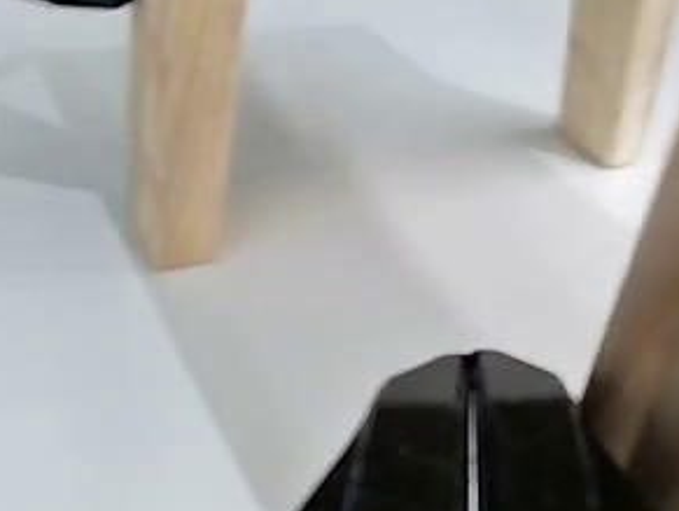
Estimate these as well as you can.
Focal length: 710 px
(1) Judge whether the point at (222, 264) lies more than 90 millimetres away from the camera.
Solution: yes
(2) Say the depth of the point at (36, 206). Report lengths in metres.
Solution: 0.243 metres
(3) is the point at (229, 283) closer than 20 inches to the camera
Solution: yes
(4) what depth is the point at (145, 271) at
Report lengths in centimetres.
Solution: 21.9 centimetres
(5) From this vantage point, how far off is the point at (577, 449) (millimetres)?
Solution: 65 millimetres
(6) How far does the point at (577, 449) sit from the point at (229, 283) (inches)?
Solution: 6.3 inches
